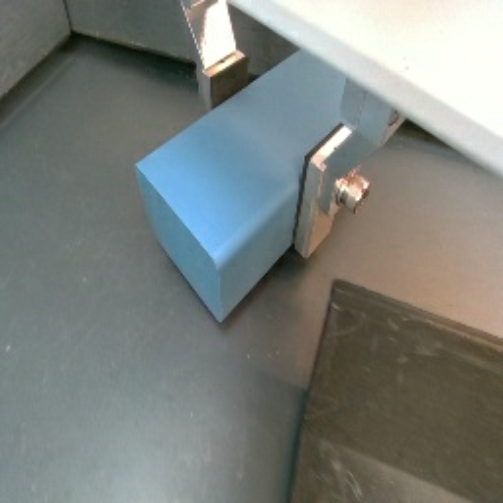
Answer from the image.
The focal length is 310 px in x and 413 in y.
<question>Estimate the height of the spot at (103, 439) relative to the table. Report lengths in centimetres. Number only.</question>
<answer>0.0</answer>
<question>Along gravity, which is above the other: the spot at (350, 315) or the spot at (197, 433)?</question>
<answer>spot at (350, 315)</answer>
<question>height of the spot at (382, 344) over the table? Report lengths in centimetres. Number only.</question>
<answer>3.0</answer>
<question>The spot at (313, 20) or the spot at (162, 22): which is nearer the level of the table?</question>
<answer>spot at (162, 22)</answer>
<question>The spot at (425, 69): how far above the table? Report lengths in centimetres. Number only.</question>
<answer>8.9</answer>
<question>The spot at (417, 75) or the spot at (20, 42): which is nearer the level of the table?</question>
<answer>spot at (20, 42)</answer>
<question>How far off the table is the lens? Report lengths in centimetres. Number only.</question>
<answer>12.0</answer>
